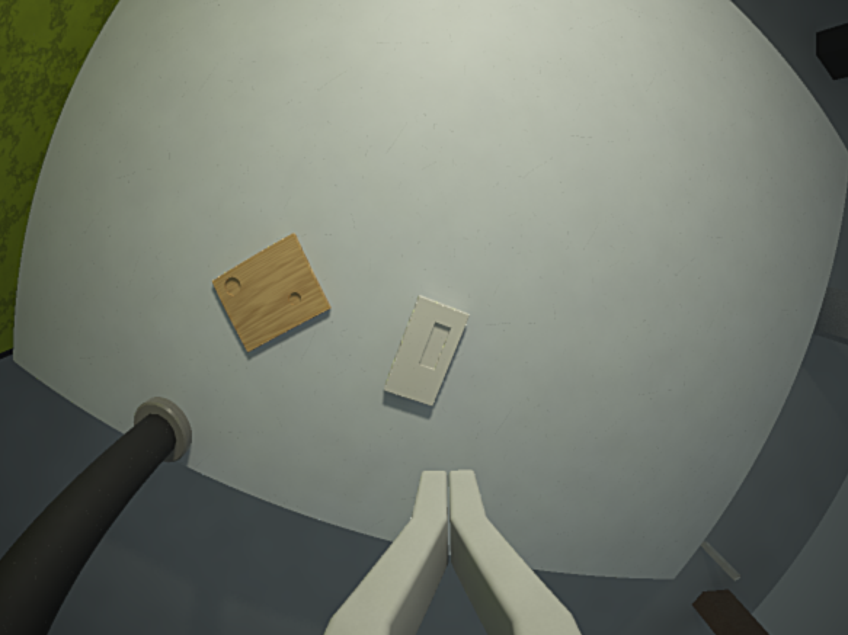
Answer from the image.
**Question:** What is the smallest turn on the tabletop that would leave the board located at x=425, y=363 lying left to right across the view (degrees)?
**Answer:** 69°.

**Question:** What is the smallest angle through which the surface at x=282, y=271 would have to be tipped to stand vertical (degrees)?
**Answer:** 90°.

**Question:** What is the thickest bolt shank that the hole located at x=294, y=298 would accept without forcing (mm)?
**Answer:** 15 mm.

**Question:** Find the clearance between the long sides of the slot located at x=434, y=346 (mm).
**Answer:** 20 mm.

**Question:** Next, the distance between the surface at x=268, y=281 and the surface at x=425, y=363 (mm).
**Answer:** 200 mm.

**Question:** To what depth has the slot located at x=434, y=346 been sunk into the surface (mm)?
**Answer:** 5 mm.

